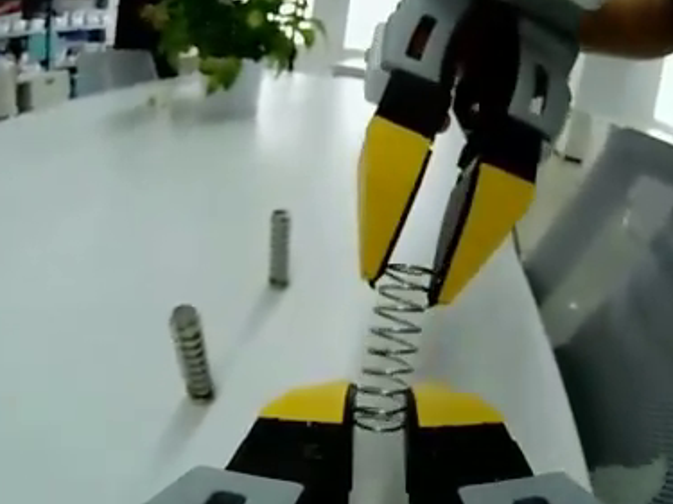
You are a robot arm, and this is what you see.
**What depth would a depth sensor at the camera report for the surface at column 657, row 348?**
In this image, the depth of the surface at column 657, row 348 is roughly 18.8cm.

**Who's closer to the camera, the surface at column 605, row 373 or the surface at column 532, row 406?**
The surface at column 605, row 373 and the surface at column 532, row 406 differ in depth, and the closer of them is the surface at column 532, row 406.

**What is the true 3D distance from the bare pin at column 279, row 246 to the surface at column 108, row 95?**
From the bare pin at column 279, row 246 to the surface at column 108, row 95 it is 112.8cm.

**Who's farther from the camera here, the bare pin at column 279, row 246 or the surface at column 108, row 95?**
As for the bare pin at column 279, row 246 and the surface at column 108, row 95, the farther away is the surface at column 108, row 95.

**What is the distance between the camera and the surface at column 264, row 284?**
Along the camera's viewing axis, the surface at column 264, row 284 is 28.0cm out.

**I'm wondering how far the surface at column 490, row 314 is from the surface at column 264, row 284.**
Between the surface at column 264, row 284 and the surface at column 490, row 314, the distance is 17.0cm.

**I want to know how far the surface at column 490, row 314 is from the camera.**
The surface at column 490, row 314 is at a depth of 26.6cm.

